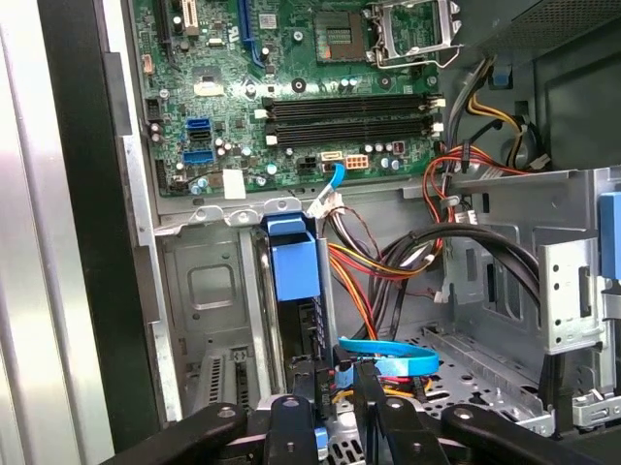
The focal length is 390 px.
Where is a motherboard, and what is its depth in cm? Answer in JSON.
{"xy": [268, 92], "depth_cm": 31.3}
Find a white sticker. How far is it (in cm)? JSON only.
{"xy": [231, 176], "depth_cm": 26.4}
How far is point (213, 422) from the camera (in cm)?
10.1
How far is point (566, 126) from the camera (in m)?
0.342
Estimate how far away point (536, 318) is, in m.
0.261
